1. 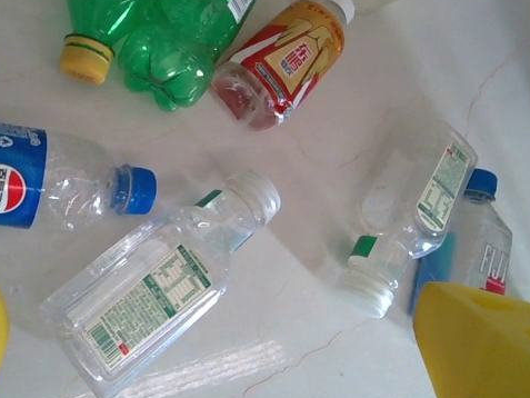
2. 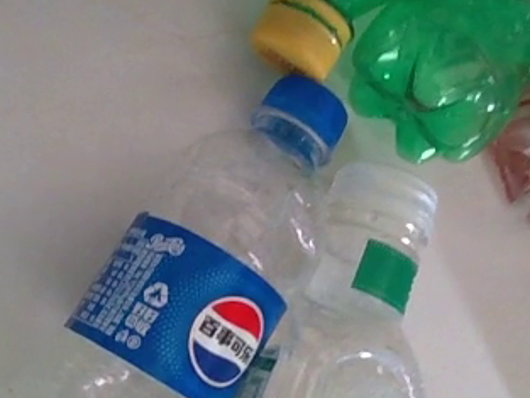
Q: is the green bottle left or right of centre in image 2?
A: Right.
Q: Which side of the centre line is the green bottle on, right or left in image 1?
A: Left.
